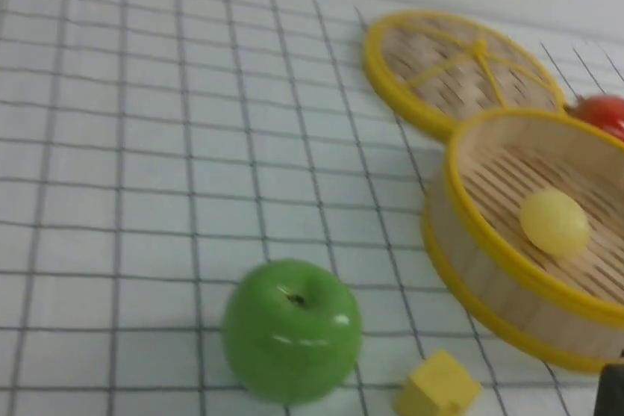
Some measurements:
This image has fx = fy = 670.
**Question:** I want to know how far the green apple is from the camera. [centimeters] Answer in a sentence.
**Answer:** The range from the camera to the green apple is 36.0 cm.

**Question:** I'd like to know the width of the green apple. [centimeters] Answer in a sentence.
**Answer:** The real-world width of the green apple is close to 7.7 cm.

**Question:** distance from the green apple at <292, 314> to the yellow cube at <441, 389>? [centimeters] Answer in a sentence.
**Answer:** The distance from the green apple at <292, 314> to the yellow cube at <441, 389> is 10.5 cm.

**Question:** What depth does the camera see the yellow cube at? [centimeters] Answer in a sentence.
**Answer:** The distance between the camera and the yellow cube comes out to 40.0 cm.

